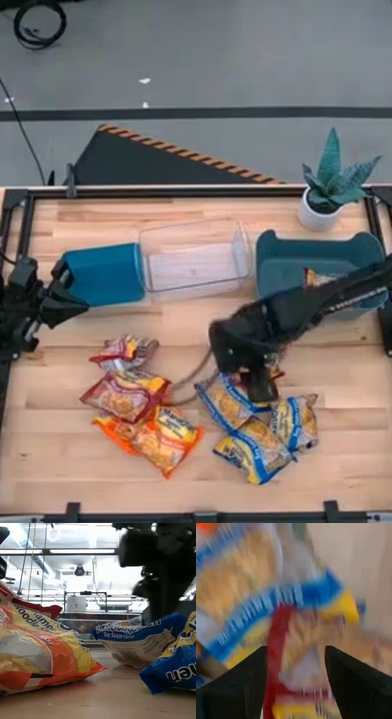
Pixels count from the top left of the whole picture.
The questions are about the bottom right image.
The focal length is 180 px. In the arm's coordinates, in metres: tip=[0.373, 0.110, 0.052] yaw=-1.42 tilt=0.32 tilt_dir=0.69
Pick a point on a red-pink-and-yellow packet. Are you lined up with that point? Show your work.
Red-pink-and-yellow packet: pixel (311, 658)
Going straight down, the gripper lands at: (300, 644)
Error right in the picture ~ 0.009 m
Error up in the picture ~ -0.010 m
Picture right, in the arm's axes = (cos(yaw), sin(yaw)) = (cos(-1.42), sin(-1.42)) = (0.150, -0.989)
Picture up, in the arm's axes = (-sin(yaw), cos(yaw)) = (0.989, 0.150)
Move = error right * picture right + error up * picture up = 0.009 * (0.150, -0.989) + (-0.010) * (0.989, 0.150) = (-0.009, -0.010) m
New position = tip + move = (0.373, 0.110) + (-0.009, -0.010) = (0.364, 0.100) m
Length of the move = sqrt((-0.009)**2 + (-0.010)**2) = 0.013 m
Lined up (within 0.02 m)? 0.013 < 0.02, so yes
